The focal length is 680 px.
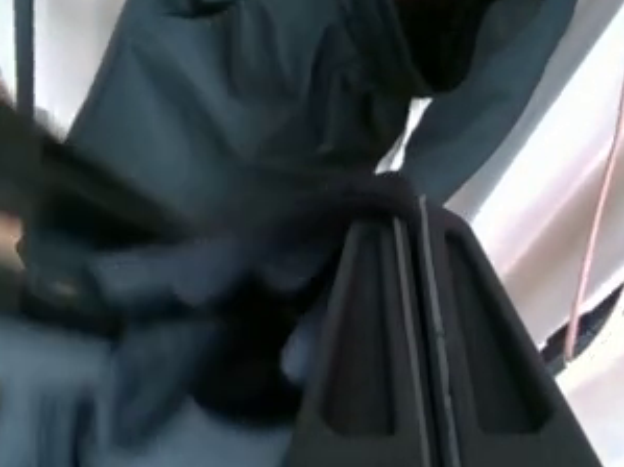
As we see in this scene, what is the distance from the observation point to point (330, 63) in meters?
0.467

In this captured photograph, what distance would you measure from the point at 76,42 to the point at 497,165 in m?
0.876

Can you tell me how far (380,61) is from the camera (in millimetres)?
464

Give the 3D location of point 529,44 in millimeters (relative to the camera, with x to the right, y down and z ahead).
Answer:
(200, -174, 617)

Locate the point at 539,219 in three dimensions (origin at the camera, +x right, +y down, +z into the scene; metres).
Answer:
(0.298, -0.018, 0.874)

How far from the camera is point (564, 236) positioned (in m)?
0.872

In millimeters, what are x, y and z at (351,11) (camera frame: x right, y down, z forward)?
(26, -142, 437)

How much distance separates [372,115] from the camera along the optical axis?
0.524 m

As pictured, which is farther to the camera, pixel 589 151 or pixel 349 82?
pixel 589 151

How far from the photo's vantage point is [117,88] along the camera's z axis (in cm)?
44.1

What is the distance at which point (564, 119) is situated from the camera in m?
0.715

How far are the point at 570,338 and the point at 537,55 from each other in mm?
269

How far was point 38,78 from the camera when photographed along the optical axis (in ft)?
4.722

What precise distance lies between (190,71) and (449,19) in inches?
8.93

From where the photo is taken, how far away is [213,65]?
1.391 ft

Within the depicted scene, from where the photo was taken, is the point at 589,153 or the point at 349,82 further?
the point at 589,153

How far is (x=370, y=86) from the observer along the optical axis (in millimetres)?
488

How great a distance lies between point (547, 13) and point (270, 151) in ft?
0.957

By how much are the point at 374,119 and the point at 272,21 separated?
128 millimetres

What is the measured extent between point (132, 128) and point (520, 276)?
0.659 meters
